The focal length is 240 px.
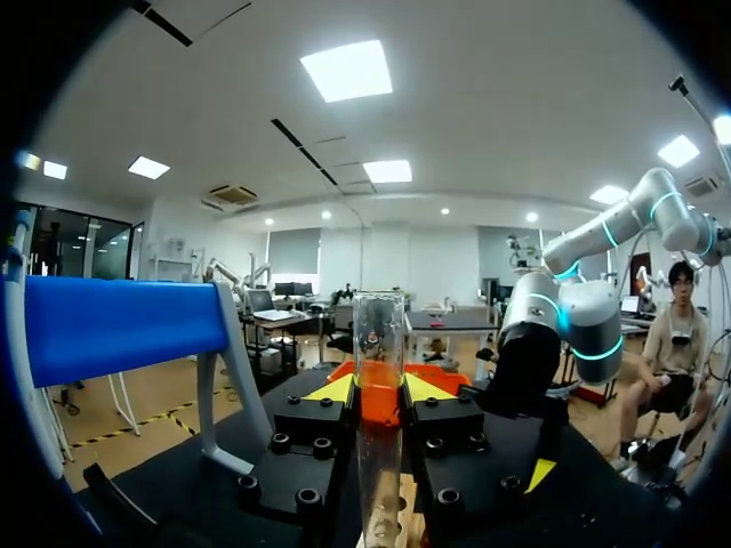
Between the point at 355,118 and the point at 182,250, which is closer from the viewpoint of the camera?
the point at 355,118

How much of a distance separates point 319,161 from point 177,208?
10.381 feet

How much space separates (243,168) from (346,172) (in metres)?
1.458

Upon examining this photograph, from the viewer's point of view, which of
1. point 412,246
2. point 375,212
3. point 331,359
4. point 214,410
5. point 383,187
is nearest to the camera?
point 214,410

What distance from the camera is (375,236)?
5.374 meters

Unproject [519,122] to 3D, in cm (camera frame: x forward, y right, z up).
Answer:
(165.4, 136.8, 158.6)

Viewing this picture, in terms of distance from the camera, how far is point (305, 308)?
5.212 metres

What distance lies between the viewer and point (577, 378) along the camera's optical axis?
2.028 metres

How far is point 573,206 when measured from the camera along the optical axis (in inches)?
124.87

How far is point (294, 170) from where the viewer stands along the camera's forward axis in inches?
115.53

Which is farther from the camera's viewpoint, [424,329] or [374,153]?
[374,153]

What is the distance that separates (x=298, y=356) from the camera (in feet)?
9.342

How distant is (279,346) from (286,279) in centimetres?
335.4

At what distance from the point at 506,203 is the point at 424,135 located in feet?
7.358

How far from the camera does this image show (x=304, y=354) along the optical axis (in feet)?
11.226

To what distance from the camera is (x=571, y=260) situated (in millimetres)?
524

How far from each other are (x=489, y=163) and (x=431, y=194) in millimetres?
1216

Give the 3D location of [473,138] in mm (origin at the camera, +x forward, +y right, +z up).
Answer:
(2106, 1023, 1581)

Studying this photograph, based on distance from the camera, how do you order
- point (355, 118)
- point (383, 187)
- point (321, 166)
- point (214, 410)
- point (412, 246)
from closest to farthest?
1. point (214, 410)
2. point (355, 118)
3. point (321, 166)
4. point (383, 187)
5. point (412, 246)

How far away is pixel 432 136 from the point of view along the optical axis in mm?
2177

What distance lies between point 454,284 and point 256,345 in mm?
4264

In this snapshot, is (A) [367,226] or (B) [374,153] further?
(A) [367,226]

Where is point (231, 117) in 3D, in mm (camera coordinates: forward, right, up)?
(1588, -1414, 1634)
